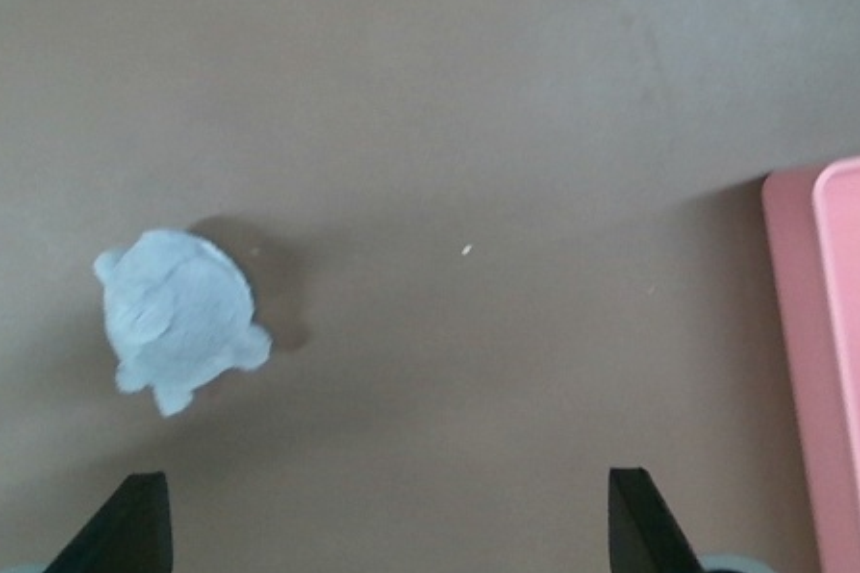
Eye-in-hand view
In this image, is the small grey plush toy narrower than 5 centimeters?
[1] No
[2] Yes
-> 1
